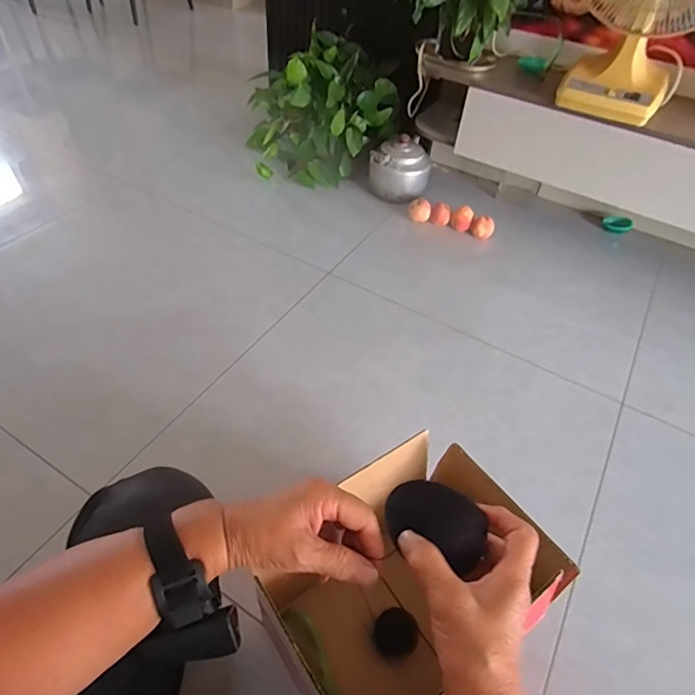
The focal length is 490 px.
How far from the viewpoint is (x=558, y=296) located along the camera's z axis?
4.520 feet

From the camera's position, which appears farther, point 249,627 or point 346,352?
point 346,352

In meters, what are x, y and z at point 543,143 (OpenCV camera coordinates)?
(0.579, -0.602, 1.455)

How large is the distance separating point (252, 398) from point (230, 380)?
0.068 m

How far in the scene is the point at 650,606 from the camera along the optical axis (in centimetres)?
84.7

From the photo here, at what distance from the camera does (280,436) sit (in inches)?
39.40

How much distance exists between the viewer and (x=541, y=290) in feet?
4.551

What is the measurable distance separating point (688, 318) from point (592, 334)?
0.296m

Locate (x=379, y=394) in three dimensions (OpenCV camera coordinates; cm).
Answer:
(7.0, 10.4, 106.2)

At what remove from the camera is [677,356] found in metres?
1.259

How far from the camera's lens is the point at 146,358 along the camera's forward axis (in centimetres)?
108.0

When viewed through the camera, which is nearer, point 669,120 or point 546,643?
point 546,643

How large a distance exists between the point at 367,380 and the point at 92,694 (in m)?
0.801

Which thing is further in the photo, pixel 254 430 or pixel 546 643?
pixel 254 430

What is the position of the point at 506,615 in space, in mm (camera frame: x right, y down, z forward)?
(105, 178, 322)

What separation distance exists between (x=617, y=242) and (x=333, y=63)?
1.088 meters

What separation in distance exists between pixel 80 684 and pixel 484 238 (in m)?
1.438

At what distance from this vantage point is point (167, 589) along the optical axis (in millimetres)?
330

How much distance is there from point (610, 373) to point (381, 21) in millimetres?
1298

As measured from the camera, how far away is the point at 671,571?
879 millimetres

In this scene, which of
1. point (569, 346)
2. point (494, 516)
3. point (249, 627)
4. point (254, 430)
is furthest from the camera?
point (569, 346)

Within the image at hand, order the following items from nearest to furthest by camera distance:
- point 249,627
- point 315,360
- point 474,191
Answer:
point 249,627 → point 315,360 → point 474,191

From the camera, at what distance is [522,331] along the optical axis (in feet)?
4.203
